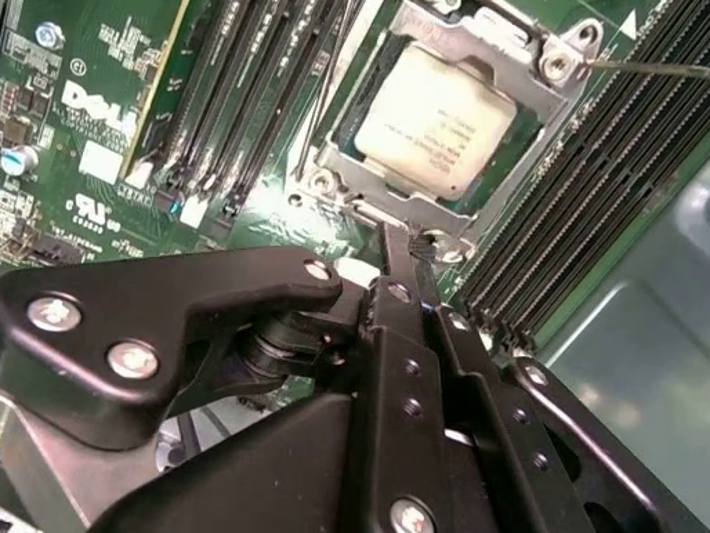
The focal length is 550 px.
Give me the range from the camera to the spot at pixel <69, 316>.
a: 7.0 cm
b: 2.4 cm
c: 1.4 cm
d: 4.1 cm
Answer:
a: 7.0 cm
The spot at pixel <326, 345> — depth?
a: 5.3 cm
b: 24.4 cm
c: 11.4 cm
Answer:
c: 11.4 cm
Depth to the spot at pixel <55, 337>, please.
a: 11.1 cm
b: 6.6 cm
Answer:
b: 6.6 cm
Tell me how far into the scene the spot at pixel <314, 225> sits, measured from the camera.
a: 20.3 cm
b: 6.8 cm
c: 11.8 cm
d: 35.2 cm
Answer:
a: 20.3 cm
